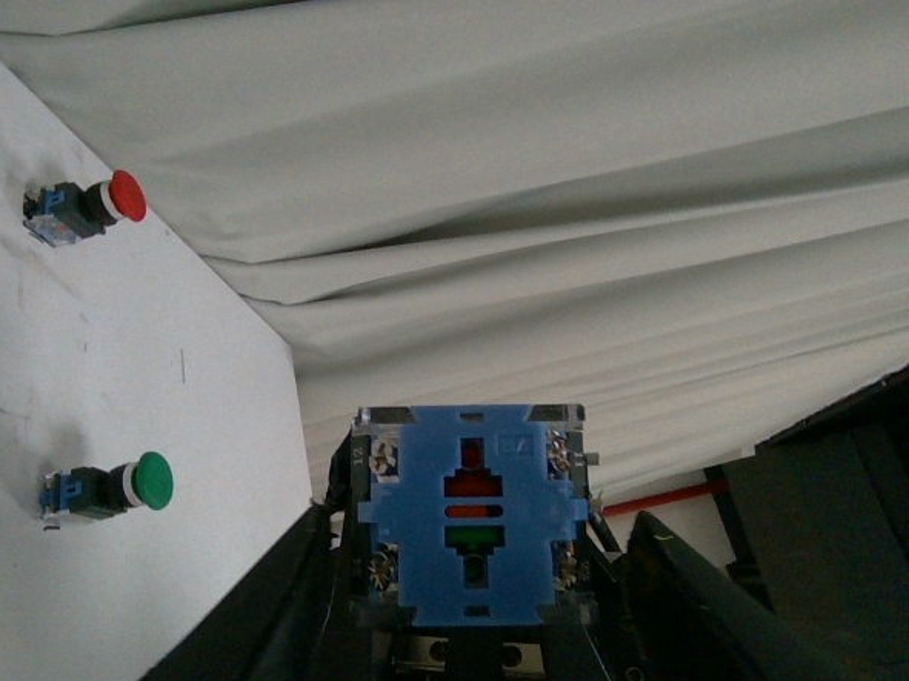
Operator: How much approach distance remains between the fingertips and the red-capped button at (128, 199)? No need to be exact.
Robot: approximately 372 millimetres
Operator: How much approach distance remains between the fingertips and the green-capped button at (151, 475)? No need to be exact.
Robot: approximately 229 millimetres
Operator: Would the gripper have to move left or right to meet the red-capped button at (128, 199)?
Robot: left
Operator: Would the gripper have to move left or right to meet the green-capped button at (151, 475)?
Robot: left
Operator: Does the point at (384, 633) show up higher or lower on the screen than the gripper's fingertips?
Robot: lower
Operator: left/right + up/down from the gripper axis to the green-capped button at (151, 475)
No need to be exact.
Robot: 179 millimetres to the left, then 180 millimetres down
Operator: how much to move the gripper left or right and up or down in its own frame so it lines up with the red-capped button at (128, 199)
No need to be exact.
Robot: 219 millimetres to the left, then 40 millimetres down
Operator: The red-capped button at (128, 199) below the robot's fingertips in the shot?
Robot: no
